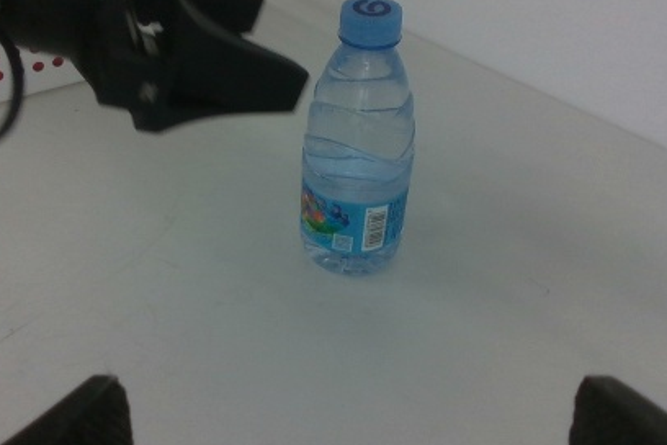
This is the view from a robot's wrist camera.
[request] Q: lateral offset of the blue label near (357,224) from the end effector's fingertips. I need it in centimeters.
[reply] Looks like 1.5 cm right.
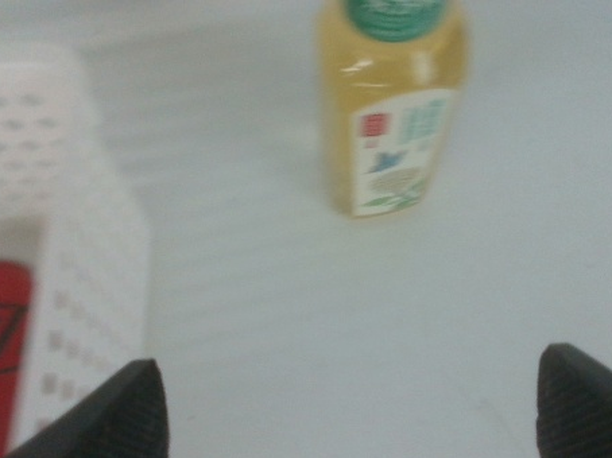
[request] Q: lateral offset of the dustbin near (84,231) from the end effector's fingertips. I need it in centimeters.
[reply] Looks like 10.9 cm left.
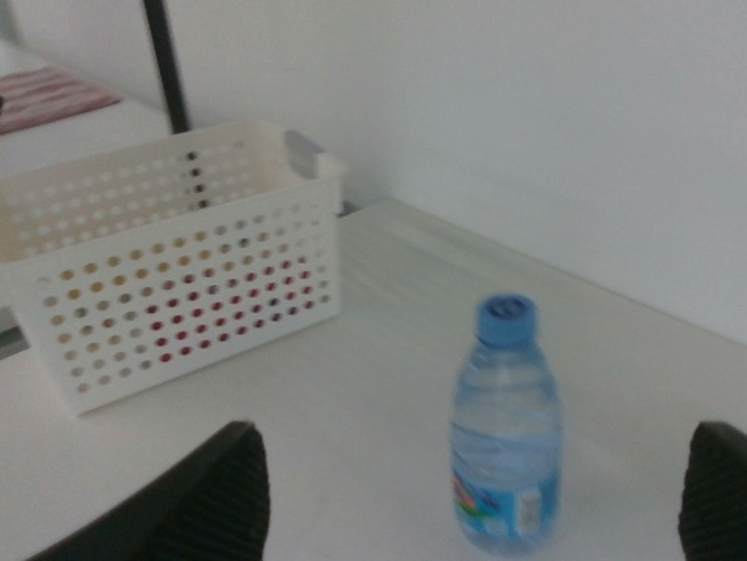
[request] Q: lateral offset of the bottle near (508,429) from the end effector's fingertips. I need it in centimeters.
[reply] Looks like 2.6 cm right.
